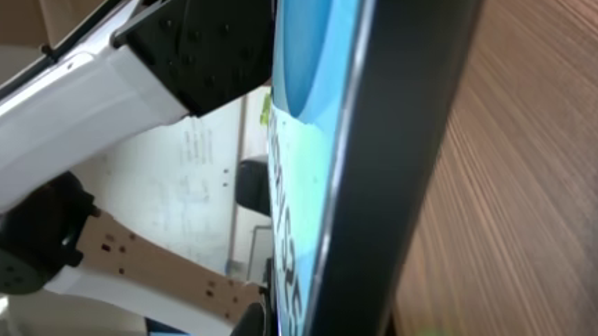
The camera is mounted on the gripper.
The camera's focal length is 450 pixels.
Prompt: At what distance from the camera does the spot at pixel (31, 83) appear?
A: 9.2cm B: 16.2cm C: 28.5cm D: 50.1cm
Response: C: 28.5cm

Prompt: distance from camera to the spot at pixel (407, 288)?
A: 45.7cm B: 120.9cm C: 196.5cm D: 74.4cm
Response: A: 45.7cm

Prompt: What's the length of the vector from the spot at pixel (130, 202) to the spot at pixel (529, 94)?
A: 2888.0cm B: 285.3cm C: 1335.1cm D: 617.2cm
Response: B: 285.3cm

Prompt: Nearer to camera: the spot at pixel (492, 154), or the spot at pixel (242, 141)?
A: the spot at pixel (242, 141) B: the spot at pixel (492, 154)
Response: B: the spot at pixel (492, 154)

Prompt: Need the farther of the spot at pixel (130, 202) and the spot at pixel (529, 94) from the camera.
A: the spot at pixel (529, 94) B: the spot at pixel (130, 202)
Response: B: the spot at pixel (130, 202)

Prompt: Say how far the spot at pixel (557, 15) is from the spot at pixel (492, 154).
A: 10.0cm B: 20.4cm C: 42.0cm
Response: A: 10.0cm

Prompt: the depth at the spot at pixel (557, 15)?
A: 26.6cm B: 14.8cm
Response: A: 26.6cm

